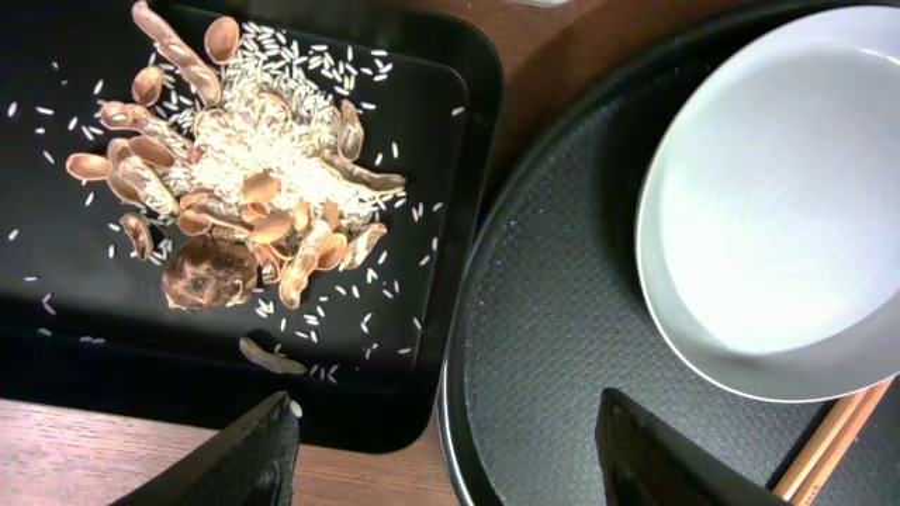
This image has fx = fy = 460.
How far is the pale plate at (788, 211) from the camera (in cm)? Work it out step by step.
Physical span ~ 18.9 cm
Opposite edges: (767, 33), (767, 401)
Apparent span = 401 - 33 = 368 px
Depth = focal length * physical span / apparent span = 460 * 18.9 / 368 = 23.6 cm
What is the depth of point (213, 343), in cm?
22.9
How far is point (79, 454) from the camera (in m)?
0.241
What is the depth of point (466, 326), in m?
0.231
